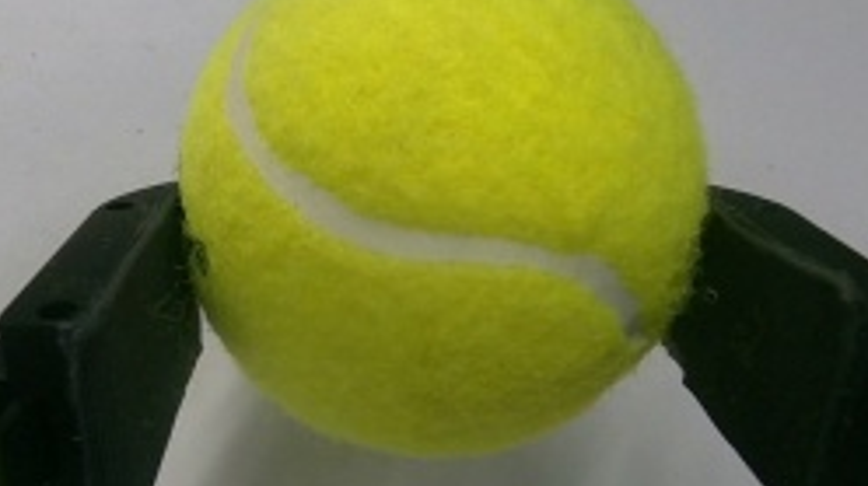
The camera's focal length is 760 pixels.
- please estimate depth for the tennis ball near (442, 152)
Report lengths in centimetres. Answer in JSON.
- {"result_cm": 6.5}
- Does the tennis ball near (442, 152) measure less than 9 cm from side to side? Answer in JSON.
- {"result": true}
